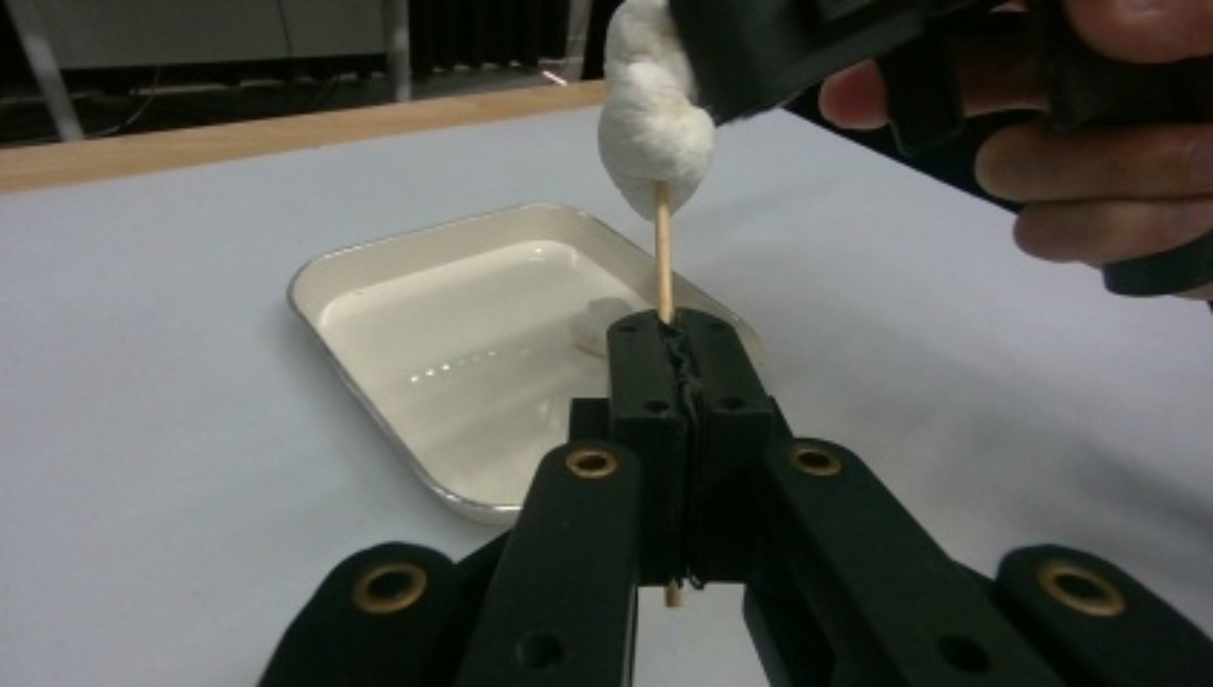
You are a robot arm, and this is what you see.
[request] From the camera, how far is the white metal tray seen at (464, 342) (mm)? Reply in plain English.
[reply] By my estimate, the white metal tray seen at (464, 342) is 253 millimeters from the camera.
